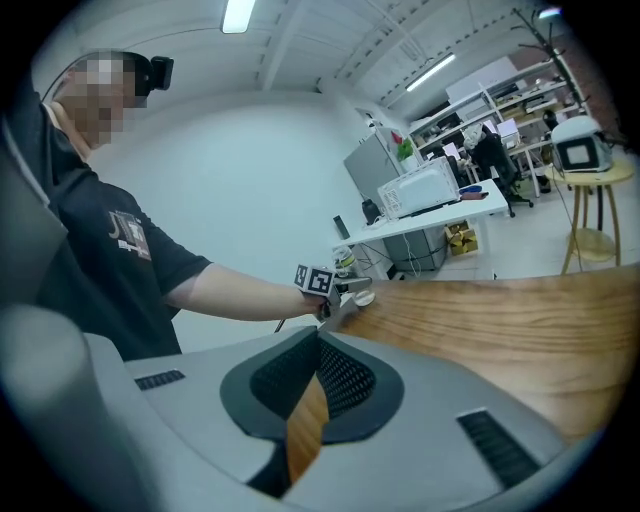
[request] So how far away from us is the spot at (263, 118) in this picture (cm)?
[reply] About 114.2 cm.
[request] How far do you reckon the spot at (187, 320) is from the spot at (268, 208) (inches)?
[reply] I'd say 39.4 in.
